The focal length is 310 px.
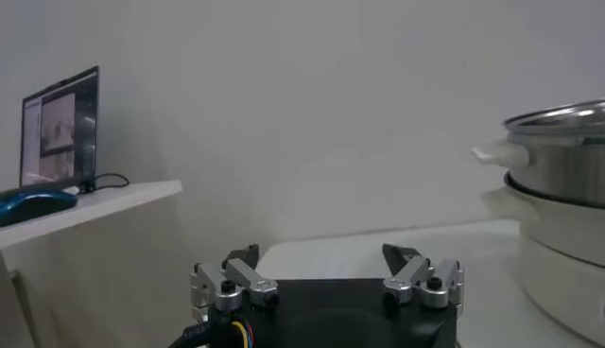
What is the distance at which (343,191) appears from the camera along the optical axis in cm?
69.8

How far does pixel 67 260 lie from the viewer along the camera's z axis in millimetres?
932

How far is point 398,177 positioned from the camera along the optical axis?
665mm

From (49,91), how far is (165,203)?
1.317 ft

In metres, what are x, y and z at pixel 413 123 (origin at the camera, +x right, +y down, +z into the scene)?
(0.226, -0.113, 0.635)

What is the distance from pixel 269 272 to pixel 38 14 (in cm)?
87.7

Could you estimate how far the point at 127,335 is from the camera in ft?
3.071

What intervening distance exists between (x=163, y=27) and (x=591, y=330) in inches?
34.59

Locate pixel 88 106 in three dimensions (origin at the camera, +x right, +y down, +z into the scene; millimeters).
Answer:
(-460, -156, 664)

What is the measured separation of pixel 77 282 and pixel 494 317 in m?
1.091

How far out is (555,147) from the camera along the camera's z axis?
10.98 inches

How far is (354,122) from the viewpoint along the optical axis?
662mm

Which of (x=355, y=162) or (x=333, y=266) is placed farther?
(x=355, y=162)

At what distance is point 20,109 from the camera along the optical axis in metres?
0.864

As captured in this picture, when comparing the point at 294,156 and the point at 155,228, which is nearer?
the point at 294,156

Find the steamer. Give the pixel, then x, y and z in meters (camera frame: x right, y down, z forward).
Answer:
(560, 161), at (0.231, -0.016, 0.277)

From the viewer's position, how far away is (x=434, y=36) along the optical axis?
1.949 ft
